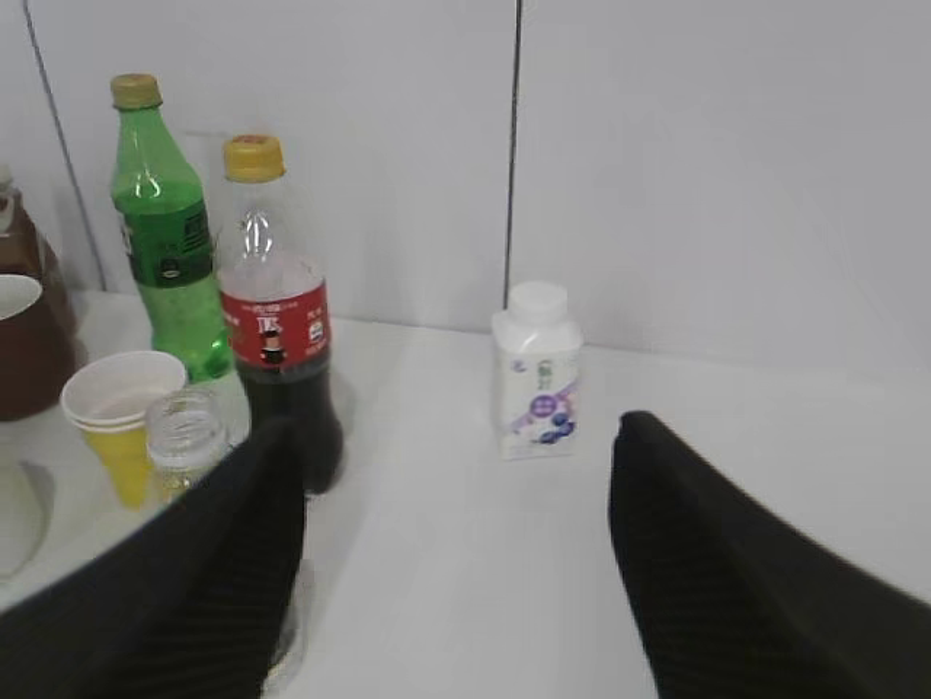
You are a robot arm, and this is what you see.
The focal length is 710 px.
is the gripper right of the cestbon located at column 188, row 439
(Y/N)
Y
What advance is still needed to bring the fingertips level with the cestbon located at column 188, row 439, in cm? Roughly is fine.
15 centimetres
